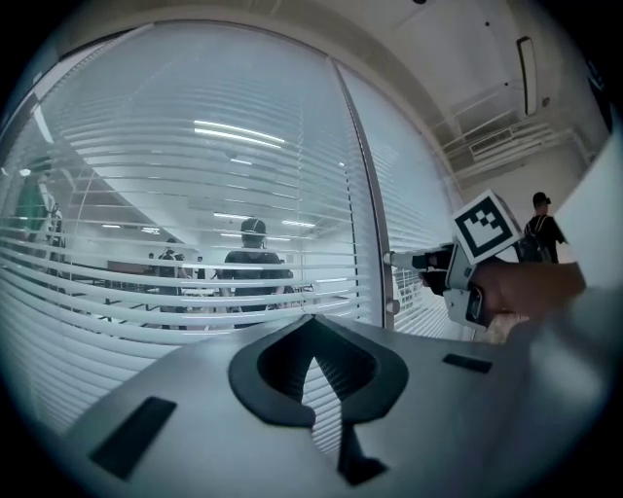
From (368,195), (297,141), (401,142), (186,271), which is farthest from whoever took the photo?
(401,142)

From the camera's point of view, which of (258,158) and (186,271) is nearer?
(186,271)

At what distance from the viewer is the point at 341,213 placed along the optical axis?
0.258 m

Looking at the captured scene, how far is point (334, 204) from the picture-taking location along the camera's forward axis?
253 mm

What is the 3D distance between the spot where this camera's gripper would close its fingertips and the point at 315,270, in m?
0.112

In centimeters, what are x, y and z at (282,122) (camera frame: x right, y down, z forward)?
(-5.5, -23.7, 22.4)

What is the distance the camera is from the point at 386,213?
32.5 centimetres

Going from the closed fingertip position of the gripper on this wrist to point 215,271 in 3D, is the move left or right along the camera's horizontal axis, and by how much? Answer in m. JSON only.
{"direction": "left", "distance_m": 0.122}

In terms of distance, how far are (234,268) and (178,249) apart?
0.232ft

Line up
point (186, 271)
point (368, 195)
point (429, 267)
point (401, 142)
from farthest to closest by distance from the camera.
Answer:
point (401, 142)
point (368, 195)
point (429, 267)
point (186, 271)

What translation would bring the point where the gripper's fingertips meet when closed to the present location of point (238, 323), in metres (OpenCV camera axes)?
(-0.096, 0.038, 0.045)

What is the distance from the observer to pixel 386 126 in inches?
18.47

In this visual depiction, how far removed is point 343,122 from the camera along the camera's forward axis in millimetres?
314

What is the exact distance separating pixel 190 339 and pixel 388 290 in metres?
0.328

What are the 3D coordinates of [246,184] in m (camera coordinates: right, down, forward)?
(-0.090, -0.088, 0.185)

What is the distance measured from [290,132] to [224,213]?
0.192 meters

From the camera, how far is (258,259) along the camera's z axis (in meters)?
0.183

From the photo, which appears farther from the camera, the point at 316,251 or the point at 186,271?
the point at 316,251

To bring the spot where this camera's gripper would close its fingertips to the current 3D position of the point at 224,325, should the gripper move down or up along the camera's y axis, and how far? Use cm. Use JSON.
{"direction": "down", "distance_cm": 3.8}

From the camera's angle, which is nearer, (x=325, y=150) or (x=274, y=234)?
(x=274, y=234)

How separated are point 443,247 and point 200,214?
0.315 m

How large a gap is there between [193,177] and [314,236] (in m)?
0.192

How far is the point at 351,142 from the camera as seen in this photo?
0.312 m

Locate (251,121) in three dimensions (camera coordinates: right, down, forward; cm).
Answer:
(-10.2, -21.5, 19.3)

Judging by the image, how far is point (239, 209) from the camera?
18.0 cm

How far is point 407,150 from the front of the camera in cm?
52.1
